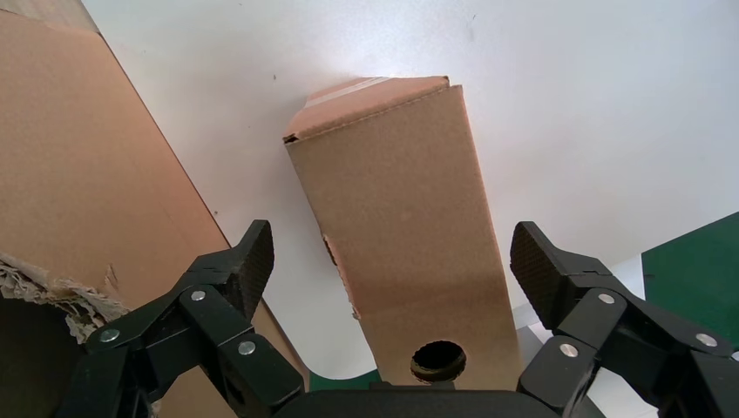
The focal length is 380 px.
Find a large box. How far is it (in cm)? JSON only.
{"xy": [381, 145], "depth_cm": 10.6}
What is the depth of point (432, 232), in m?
0.118
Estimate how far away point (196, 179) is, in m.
0.353
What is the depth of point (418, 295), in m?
0.127
